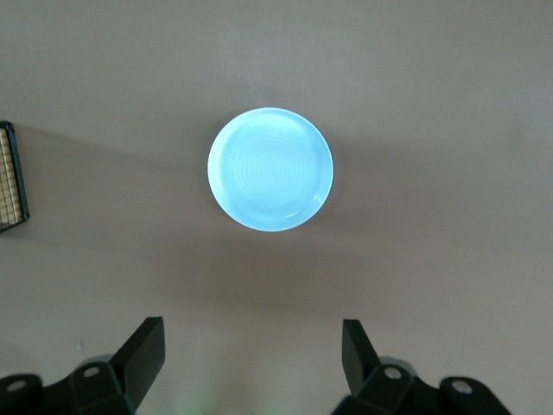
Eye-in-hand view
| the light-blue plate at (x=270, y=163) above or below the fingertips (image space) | above |
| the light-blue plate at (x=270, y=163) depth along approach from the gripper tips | 0.353 metres |
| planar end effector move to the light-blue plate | right 0.001 metres; up 0.087 metres |
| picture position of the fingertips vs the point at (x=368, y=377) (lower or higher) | higher |
